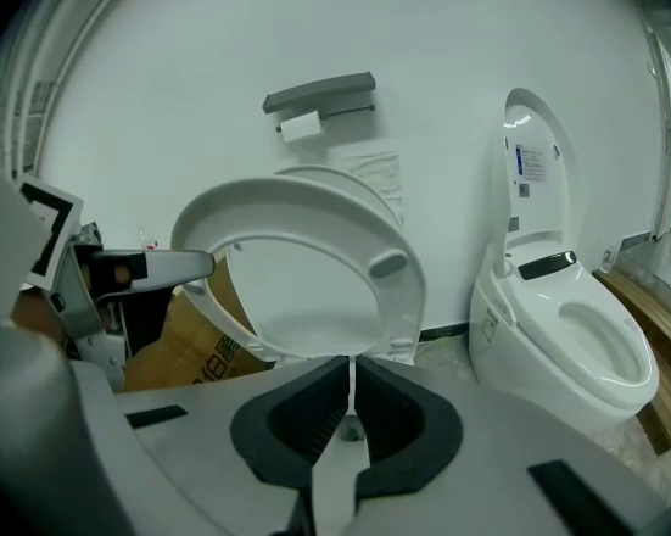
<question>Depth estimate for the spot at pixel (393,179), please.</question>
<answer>about 28.2 centimetres</answer>
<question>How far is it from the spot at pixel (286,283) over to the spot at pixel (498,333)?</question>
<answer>about 57.7 centimetres</answer>
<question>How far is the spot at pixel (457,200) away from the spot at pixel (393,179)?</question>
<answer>about 37.7 centimetres</answer>
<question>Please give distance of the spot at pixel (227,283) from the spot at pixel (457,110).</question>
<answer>about 89.5 centimetres</answer>
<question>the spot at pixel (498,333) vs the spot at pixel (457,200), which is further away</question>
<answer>the spot at pixel (457,200)</answer>
